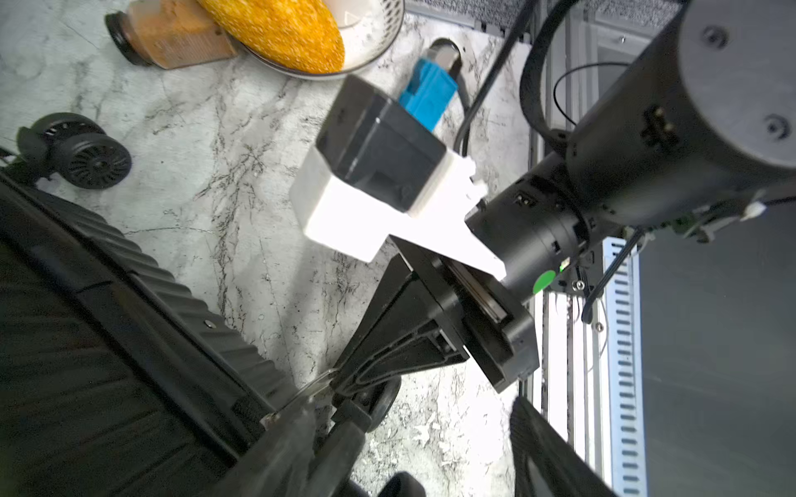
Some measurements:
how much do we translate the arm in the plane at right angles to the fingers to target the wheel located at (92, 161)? 27.9 centimeters to the left / 4.6 centimeters up
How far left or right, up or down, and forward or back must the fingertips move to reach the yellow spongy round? 11.1 centimeters to the left / 14.7 centimeters up / 26.2 centimeters forward
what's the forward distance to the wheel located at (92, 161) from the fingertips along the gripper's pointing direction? 19.3 centimeters
